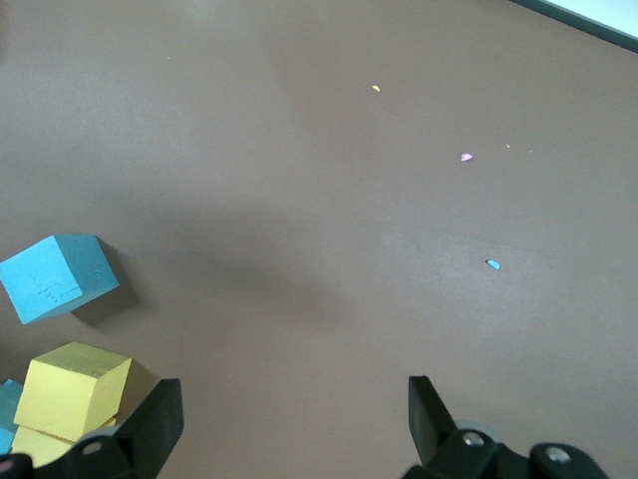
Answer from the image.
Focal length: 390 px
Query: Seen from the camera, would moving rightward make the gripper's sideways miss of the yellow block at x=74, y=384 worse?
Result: Yes
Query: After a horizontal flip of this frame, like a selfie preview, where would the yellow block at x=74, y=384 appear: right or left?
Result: Right
